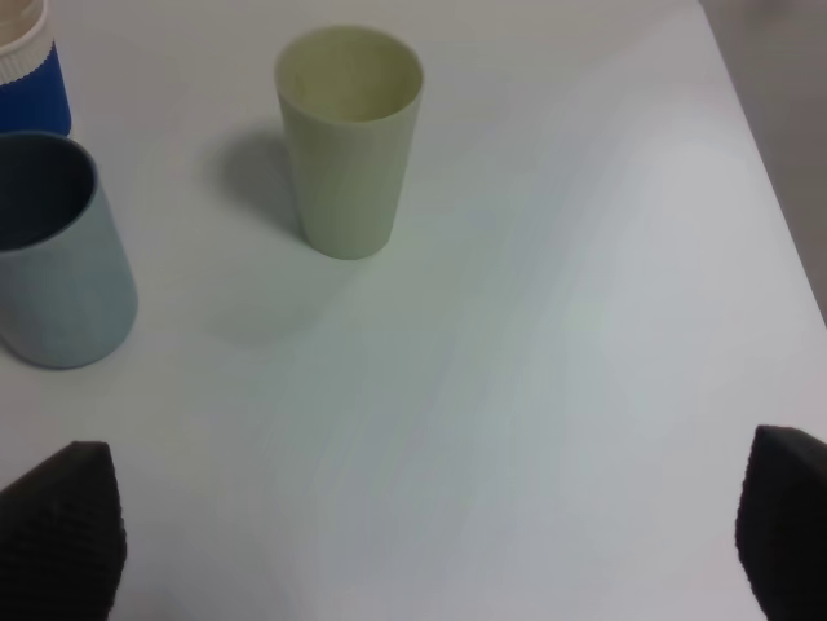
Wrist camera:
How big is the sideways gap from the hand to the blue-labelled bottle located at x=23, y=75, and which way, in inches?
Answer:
8 inches left
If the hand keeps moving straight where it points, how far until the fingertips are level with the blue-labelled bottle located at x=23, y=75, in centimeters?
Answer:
33 centimeters
